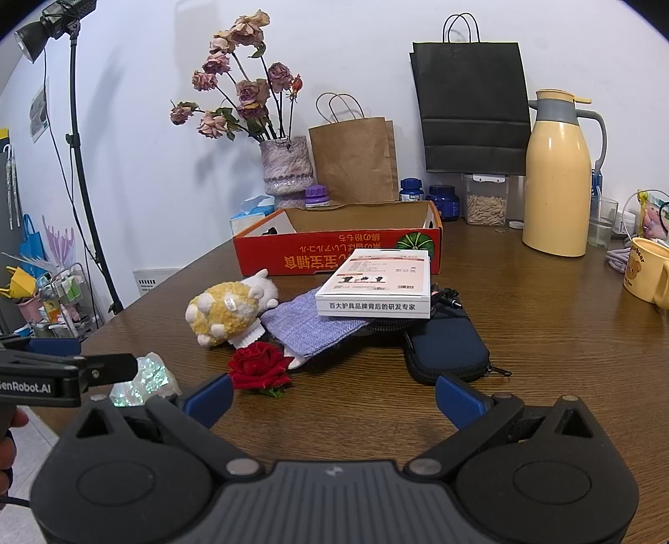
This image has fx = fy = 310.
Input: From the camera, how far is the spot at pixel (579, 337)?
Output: 26.1 centimeters.
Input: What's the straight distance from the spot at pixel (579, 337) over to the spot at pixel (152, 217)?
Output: 132.1 centimeters.
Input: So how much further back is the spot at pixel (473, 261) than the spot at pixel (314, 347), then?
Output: 22.8 centimeters.
